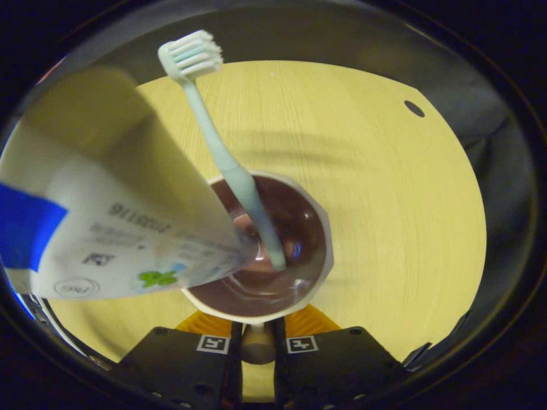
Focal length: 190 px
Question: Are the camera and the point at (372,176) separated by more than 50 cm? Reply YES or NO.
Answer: NO

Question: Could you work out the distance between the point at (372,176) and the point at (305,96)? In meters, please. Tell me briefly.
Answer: Straight-line distance, the point at (372,176) to the point at (305,96): 0.166 m.

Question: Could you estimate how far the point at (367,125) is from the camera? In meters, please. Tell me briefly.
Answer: From where the picture was taken, the point at (367,125) is about 0.223 m away.

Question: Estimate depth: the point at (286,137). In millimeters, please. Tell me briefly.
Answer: Relative to the camera, the point at (286,137) sits at a depth of 210 mm.

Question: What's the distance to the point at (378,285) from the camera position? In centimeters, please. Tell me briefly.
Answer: The distance from the camera to the point at (378,285) is 17.4 cm.

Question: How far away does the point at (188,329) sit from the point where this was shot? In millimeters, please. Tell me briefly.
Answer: Along the camera's viewing axis, the point at (188,329) is 66 mm out.

